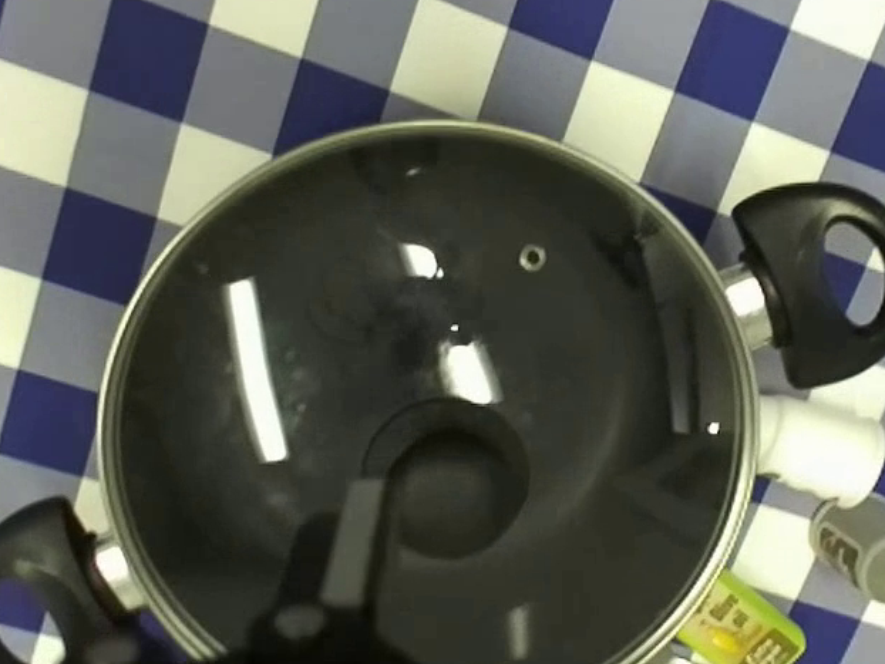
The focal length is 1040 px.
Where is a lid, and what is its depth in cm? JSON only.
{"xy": [428, 312], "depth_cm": 37.8}
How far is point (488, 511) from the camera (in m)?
0.350
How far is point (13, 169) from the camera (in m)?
0.451
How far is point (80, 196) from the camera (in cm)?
45.7
